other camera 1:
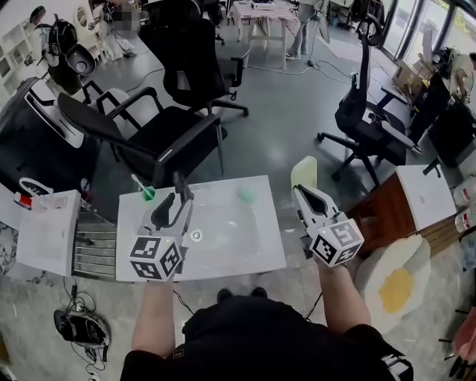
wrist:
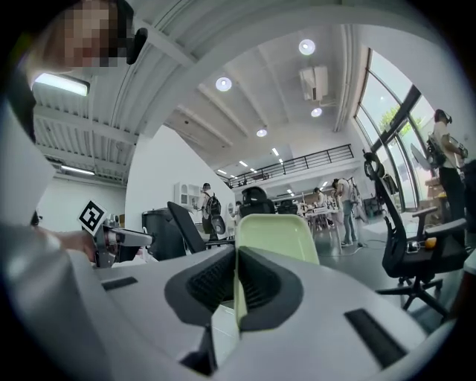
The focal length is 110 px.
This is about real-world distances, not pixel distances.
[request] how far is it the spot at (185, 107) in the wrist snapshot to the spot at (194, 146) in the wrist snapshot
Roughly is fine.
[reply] 2.5 m
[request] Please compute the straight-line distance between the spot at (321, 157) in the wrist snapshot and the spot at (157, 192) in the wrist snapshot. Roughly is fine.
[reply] 6.9 m
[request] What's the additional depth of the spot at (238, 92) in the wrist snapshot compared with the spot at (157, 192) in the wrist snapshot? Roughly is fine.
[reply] 2.2 m
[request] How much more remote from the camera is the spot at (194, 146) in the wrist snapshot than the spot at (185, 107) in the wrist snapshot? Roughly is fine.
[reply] 2.1 m
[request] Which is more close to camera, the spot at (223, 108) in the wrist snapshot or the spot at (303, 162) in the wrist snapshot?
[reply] the spot at (223, 108) in the wrist snapshot
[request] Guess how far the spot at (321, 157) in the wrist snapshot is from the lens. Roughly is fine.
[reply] 5.0 m
